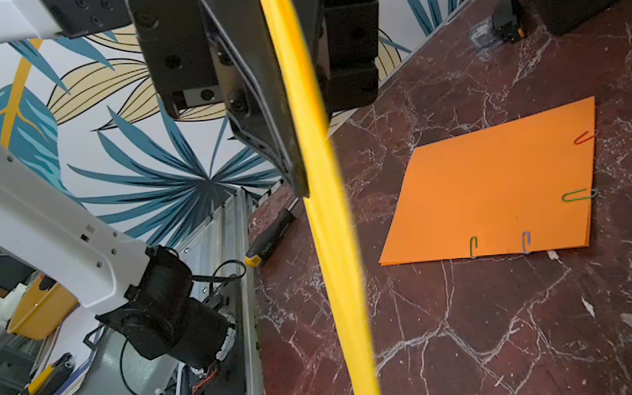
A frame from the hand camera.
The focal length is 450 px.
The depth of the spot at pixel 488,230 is 15.5 in.
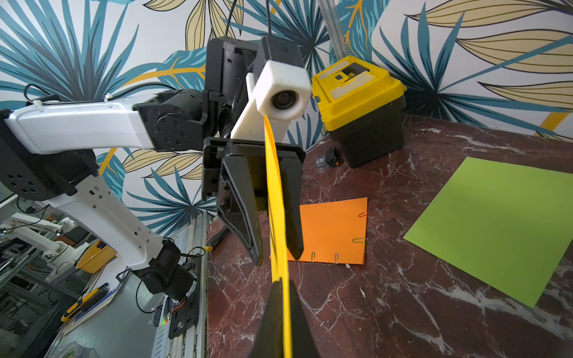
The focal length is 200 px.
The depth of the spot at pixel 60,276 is 40.7 in.
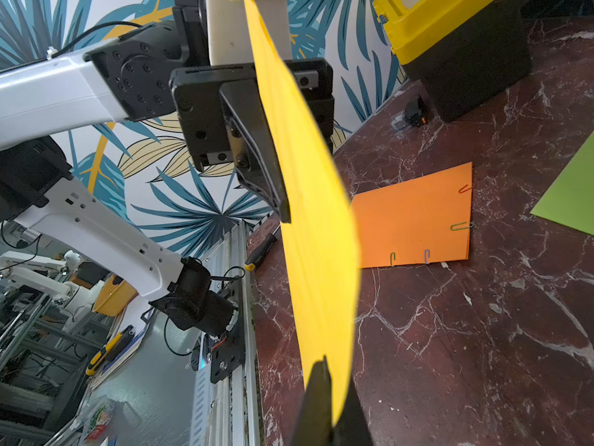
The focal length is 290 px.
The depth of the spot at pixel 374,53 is 27.2 in.
